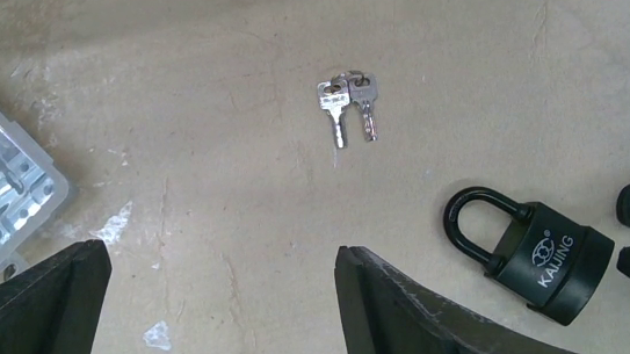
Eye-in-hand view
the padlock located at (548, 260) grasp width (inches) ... 2.0
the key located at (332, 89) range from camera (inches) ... 11.9
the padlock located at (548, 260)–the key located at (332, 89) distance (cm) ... 15.5
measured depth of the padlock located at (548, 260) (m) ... 0.276
